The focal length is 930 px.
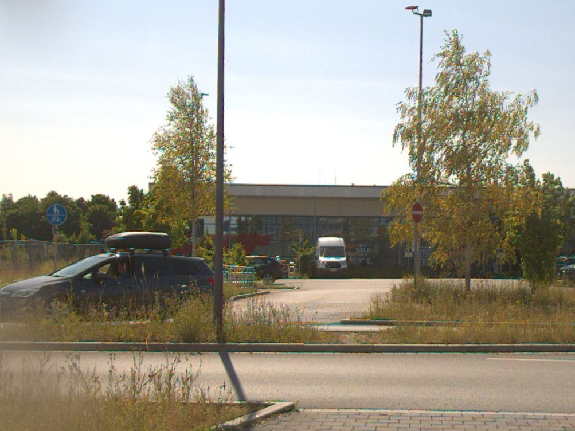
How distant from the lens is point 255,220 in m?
74.2

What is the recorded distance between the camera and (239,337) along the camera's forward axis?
1437 cm

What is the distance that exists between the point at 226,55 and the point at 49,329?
5072 mm

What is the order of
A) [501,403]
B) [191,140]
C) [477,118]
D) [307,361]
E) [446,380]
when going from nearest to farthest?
[501,403] → [446,380] → [307,361] → [477,118] → [191,140]

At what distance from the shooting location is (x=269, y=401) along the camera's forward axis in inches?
363

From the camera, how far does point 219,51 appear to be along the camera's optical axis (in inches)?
602

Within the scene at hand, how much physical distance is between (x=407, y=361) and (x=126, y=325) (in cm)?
511

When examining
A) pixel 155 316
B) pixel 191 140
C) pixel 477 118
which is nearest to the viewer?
pixel 155 316

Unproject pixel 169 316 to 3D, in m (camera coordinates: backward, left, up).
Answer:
(-14.49, 1.81, -1.48)

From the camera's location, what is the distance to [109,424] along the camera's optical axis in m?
7.38

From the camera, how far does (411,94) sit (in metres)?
29.0

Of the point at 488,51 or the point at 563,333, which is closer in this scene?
the point at 563,333

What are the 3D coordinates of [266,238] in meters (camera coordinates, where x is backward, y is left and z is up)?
(-74.16, 1.65, -1.78)

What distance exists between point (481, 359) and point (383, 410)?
3.83 meters

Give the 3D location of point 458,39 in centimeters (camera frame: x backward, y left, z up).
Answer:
(-2927, -546, 536)

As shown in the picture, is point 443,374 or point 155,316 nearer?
point 443,374

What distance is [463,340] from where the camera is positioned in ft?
46.5

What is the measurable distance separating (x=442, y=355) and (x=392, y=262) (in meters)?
60.6

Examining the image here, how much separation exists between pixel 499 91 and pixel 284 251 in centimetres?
4572

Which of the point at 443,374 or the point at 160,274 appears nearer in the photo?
the point at 443,374

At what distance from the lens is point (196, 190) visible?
29.7 meters

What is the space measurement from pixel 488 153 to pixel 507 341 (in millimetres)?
16712

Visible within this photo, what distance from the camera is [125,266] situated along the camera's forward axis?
19.9 meters
